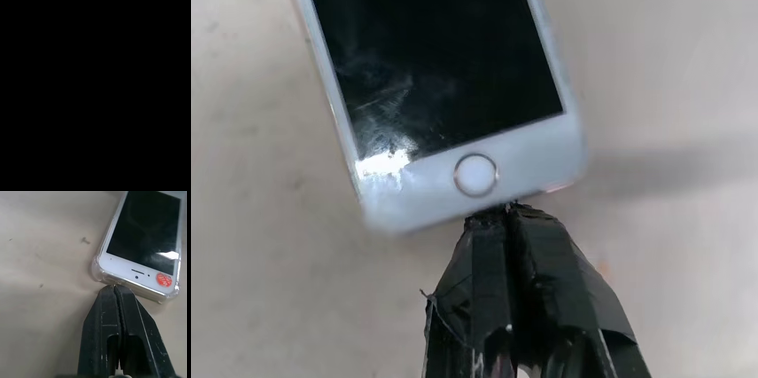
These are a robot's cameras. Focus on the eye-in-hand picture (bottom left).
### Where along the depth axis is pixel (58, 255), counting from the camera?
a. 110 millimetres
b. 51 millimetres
a

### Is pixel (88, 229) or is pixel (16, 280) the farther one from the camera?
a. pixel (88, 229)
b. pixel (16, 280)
a

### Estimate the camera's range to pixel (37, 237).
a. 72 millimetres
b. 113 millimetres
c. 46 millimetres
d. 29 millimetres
b

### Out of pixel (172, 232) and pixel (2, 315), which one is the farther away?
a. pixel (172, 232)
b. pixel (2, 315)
a

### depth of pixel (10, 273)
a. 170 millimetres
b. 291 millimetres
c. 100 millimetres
c

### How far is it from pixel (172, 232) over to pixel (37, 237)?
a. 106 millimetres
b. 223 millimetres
a

